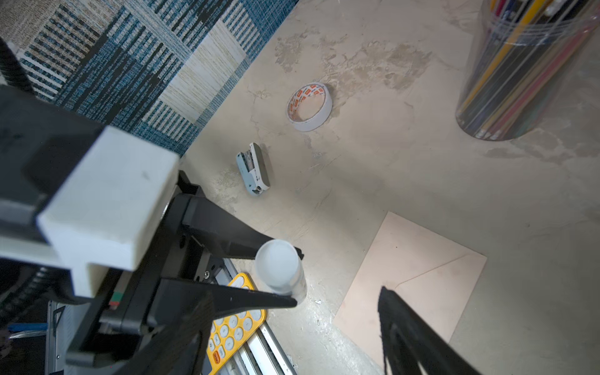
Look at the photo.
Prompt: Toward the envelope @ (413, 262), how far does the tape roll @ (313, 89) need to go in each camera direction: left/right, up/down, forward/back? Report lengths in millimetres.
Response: right by 112 millimeters, down by 270 millimeters, back by 161 millimeters

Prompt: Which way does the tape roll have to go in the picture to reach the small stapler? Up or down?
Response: down

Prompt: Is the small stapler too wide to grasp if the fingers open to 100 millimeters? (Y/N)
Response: N

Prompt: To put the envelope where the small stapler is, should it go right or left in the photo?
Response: left

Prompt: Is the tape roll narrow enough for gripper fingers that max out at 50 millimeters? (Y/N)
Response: N

